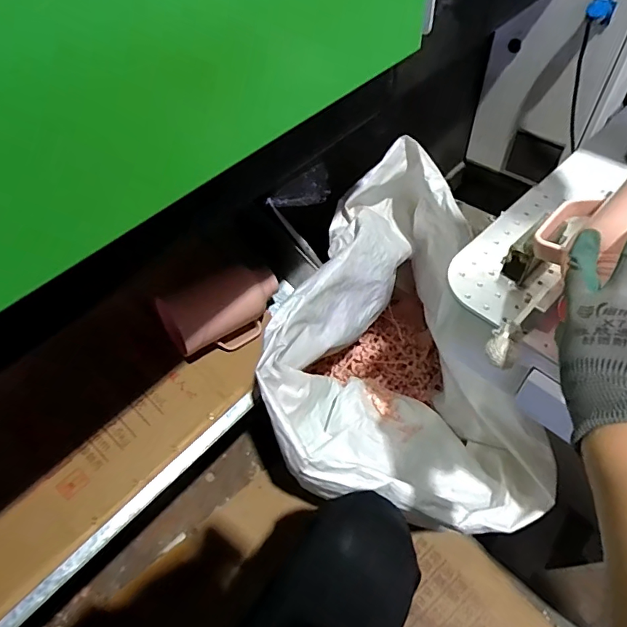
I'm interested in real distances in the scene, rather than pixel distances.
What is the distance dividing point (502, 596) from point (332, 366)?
57.2cm

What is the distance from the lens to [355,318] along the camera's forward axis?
0.886m

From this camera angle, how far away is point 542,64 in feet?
3.708

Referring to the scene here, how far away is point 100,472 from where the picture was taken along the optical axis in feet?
2.671

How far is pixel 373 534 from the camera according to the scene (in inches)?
18.31

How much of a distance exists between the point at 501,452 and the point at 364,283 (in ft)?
1.211

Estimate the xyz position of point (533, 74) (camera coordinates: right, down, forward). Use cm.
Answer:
(55.7, -60.5, 115.6)

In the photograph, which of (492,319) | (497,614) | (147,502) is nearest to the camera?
(492,319)

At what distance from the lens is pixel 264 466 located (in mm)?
966

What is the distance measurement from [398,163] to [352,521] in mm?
738

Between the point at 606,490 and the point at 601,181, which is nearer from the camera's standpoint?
the point at 606,490

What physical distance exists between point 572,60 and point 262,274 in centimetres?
89.7

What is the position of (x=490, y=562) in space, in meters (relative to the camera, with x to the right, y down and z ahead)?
(0.323, 0.455, 0.835)

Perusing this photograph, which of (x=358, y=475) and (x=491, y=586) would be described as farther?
(x=491, y=586)

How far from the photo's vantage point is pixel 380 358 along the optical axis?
1076mm

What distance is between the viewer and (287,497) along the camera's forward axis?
3.053 ft

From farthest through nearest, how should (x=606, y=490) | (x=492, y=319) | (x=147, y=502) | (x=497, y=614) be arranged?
(x=497, y=614), (x=147, y=502), (x=492, y=319), (x=606, y=490)

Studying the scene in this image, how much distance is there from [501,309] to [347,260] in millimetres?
322

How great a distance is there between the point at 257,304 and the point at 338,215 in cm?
25.0

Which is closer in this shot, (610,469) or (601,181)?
(610,469)

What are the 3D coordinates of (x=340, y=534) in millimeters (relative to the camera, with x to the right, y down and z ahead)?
(27, 219, 453)

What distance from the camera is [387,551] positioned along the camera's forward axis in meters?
0.474

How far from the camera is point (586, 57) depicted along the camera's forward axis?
105.9 centimetres
